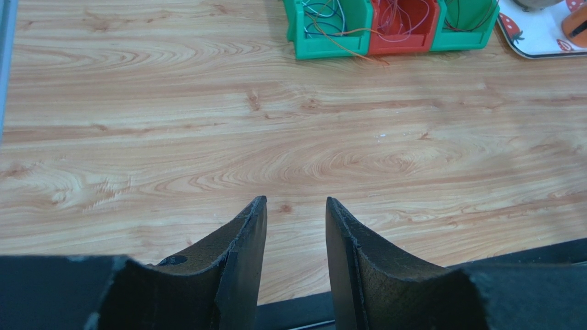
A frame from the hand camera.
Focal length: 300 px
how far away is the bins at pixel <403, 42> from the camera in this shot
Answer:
49.6 cm.
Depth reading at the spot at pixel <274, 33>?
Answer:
49.9 cm.
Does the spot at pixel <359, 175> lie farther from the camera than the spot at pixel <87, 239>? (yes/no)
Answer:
Yes.
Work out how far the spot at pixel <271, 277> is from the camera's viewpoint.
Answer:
38.2 cm.
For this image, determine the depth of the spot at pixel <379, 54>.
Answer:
52.7 cm.
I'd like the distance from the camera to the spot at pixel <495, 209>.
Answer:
47.4 cm.
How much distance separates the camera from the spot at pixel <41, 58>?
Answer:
41.3 cm.
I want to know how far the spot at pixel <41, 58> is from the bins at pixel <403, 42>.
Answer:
54.5 cm.
